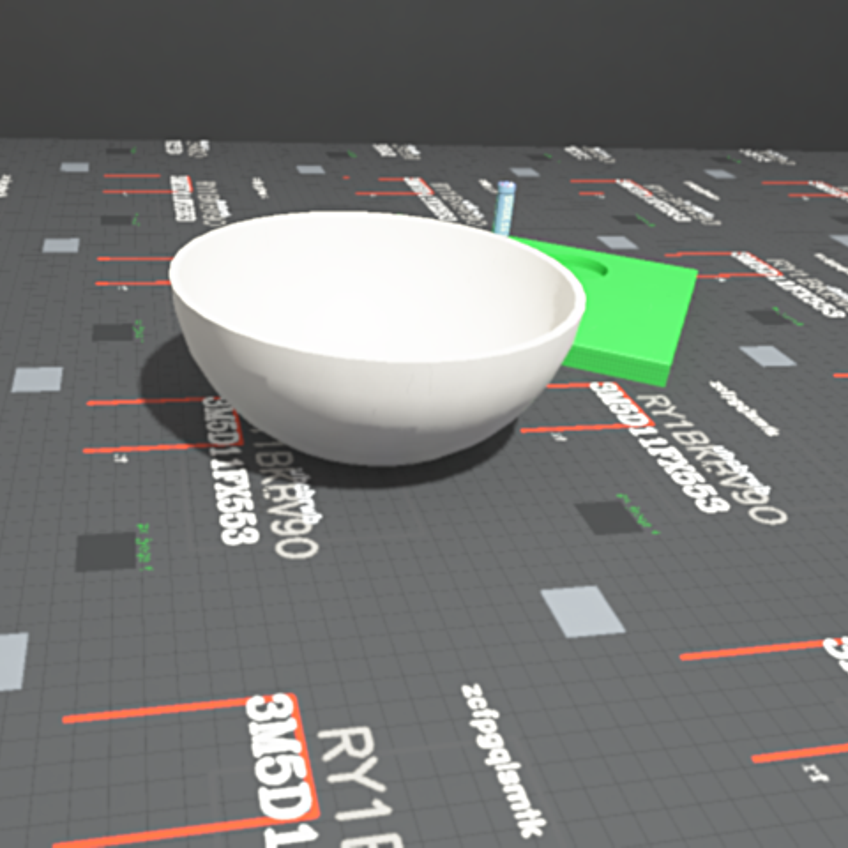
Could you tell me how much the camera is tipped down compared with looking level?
around 28 degrees
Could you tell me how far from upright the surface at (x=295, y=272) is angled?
around 20 degrees
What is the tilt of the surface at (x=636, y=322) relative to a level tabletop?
around 0 degrees
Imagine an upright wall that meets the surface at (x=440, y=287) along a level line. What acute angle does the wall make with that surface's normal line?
around 65 degrees
